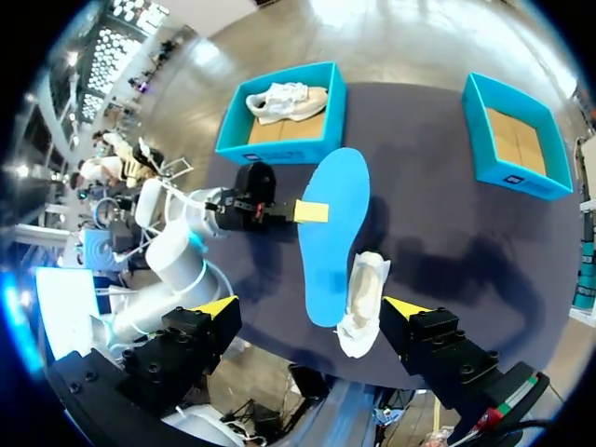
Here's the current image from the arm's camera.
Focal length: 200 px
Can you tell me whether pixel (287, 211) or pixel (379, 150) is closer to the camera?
pixel (287, 211)
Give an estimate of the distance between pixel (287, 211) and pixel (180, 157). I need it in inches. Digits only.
115.3
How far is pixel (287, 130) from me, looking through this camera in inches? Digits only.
23.9
